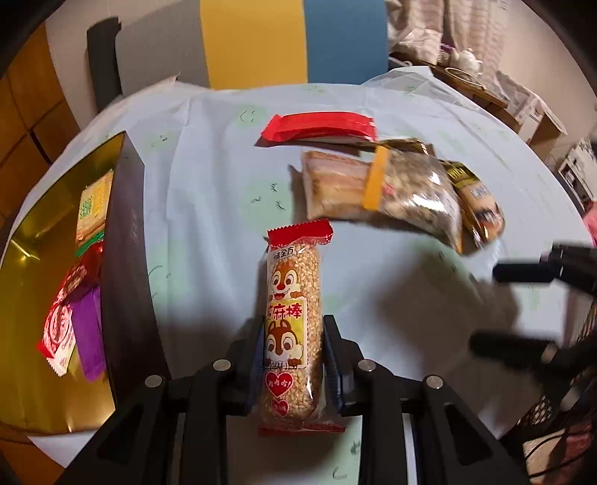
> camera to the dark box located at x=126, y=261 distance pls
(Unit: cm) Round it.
roughly 12 cm
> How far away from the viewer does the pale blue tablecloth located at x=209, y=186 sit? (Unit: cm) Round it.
roughly 19 cm
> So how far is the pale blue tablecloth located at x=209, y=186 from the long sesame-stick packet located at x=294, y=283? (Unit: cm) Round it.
roughly 13 cm
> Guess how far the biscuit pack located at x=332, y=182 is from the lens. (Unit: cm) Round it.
roughly 16 cm
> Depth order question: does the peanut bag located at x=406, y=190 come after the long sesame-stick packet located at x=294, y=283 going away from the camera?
yes
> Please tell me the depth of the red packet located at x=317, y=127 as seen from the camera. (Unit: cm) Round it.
roughly 20 cm
